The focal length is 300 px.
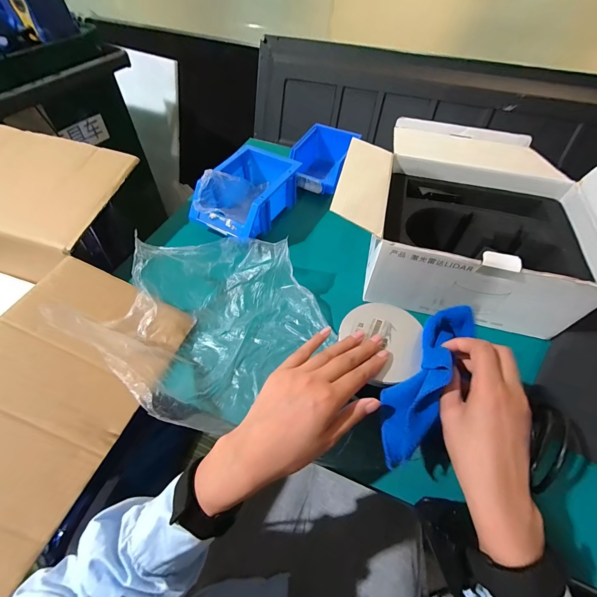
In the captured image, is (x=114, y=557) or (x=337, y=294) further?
(x=337, y=294)

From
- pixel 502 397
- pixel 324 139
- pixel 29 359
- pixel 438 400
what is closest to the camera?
pixel 502 397

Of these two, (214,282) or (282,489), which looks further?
(282,489)

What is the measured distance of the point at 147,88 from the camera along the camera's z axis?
1.293 metres

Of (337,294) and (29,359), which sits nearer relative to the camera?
(29,359)

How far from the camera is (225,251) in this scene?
1.477 ft

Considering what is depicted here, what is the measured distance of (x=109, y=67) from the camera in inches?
38.08

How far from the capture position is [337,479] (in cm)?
51.6

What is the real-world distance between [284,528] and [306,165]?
67.3cm

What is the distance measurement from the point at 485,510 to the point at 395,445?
0.259 feet

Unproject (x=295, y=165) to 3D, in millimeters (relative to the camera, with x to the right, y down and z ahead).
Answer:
(-6, -237, 535)

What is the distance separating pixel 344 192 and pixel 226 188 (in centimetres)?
24.8

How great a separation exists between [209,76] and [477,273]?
1442mm

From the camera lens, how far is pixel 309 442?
0.824 feet

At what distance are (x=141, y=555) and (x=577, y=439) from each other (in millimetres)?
460

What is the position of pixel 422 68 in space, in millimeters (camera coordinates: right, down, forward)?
(327, -604, 790)

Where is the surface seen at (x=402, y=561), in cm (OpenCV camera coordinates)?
(15.3, 39.0, 44.5)

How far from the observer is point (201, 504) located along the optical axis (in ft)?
0.782

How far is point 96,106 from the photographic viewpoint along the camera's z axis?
3.274 ft

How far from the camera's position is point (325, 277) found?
0.492 m

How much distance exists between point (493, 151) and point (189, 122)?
4.308ft

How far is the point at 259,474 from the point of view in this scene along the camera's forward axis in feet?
0.793

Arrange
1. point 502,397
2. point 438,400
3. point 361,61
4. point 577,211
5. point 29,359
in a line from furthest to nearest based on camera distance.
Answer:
point 361,61
point 577,211
point 29,359
point 438,400
point 502,397
